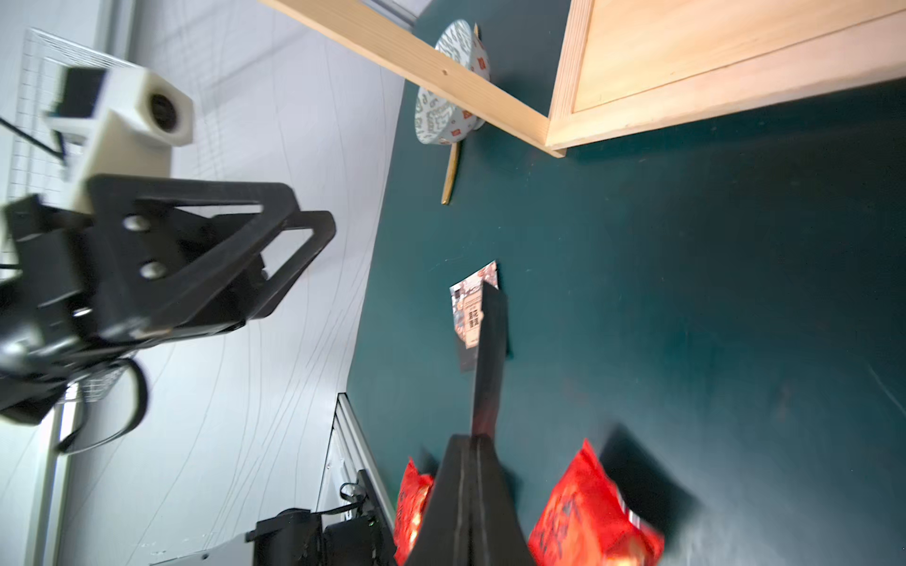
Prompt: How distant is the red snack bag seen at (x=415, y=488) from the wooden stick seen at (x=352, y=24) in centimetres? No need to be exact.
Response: 37 cm.

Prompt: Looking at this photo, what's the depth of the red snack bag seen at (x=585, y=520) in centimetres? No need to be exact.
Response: 17 cm.

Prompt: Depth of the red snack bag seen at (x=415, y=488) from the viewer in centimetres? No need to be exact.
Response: 34 cm.

